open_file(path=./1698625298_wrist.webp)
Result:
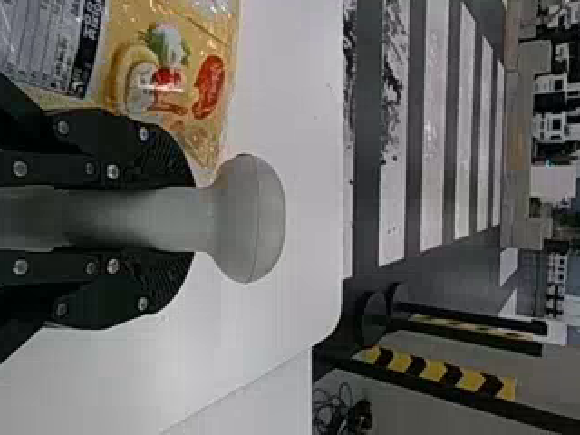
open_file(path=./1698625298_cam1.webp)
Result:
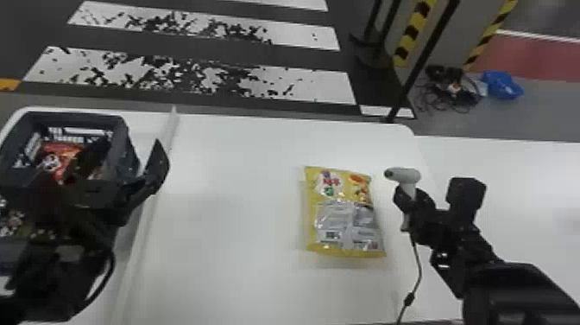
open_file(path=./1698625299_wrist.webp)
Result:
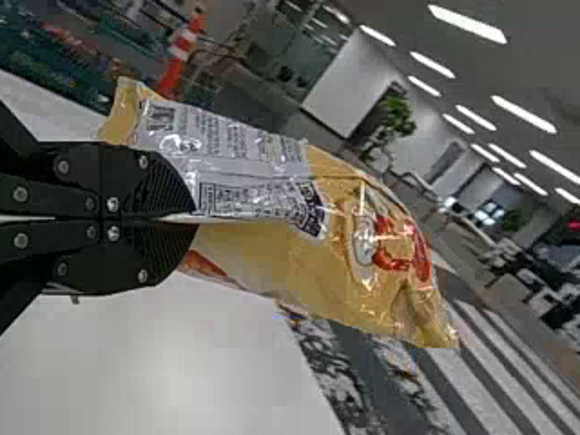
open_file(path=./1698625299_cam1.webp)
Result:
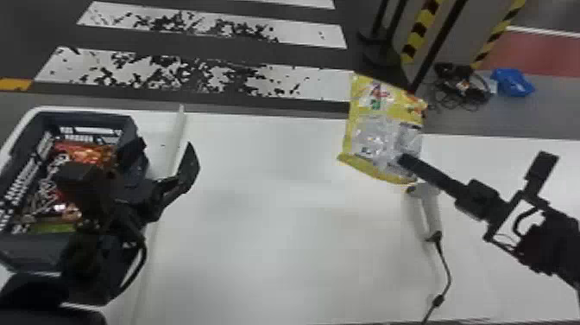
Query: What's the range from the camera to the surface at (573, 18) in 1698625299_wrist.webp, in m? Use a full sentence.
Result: The camera sees the surface at (573, 18) in 1698625299_wrist.webp at a depth of 3.11m.
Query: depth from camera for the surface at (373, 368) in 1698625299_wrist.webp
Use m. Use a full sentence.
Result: The range from the camera to the surface at (373, 368) in 1698625299_wrist.webp is 2.21m.
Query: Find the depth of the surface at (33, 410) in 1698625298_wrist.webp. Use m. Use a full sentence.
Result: The surface at (33, 410) in 1698625298_wrist.webp lies at roughly 0.25m from the camera.
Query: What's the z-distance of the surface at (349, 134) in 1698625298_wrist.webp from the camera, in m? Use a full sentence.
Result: Relative to the camera, the surface at (349, 134) in 1698625298_wrist.webp sits at a depth of 2.02m.
